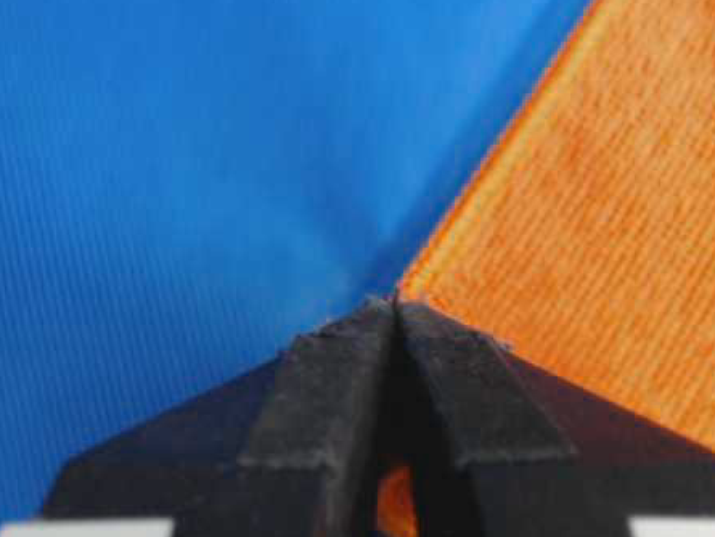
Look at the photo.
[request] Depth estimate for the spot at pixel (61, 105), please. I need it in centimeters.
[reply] 18.0
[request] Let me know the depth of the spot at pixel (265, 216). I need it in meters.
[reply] 0.174
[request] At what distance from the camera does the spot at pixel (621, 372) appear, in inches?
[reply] 6.7
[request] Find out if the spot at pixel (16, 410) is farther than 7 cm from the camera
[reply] Yes.
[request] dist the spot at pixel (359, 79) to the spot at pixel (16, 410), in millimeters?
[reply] 81
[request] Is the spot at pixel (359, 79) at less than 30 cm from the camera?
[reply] Yes.
